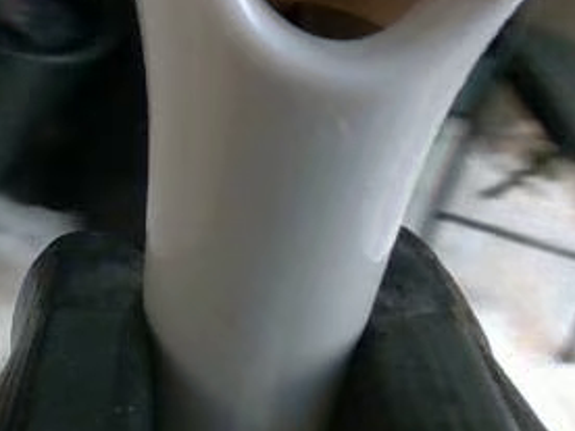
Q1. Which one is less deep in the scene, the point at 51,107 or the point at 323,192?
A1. the point at 323,192

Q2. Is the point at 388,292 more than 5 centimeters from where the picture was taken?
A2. yes

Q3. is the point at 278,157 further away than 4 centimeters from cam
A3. yes

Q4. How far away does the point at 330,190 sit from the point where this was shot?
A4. 6.4 centimeters

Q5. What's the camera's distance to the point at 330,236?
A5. 6.7 centimeters

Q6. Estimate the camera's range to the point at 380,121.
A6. 6.3 centimeters

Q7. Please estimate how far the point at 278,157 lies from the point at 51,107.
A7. 91.5 centimeters

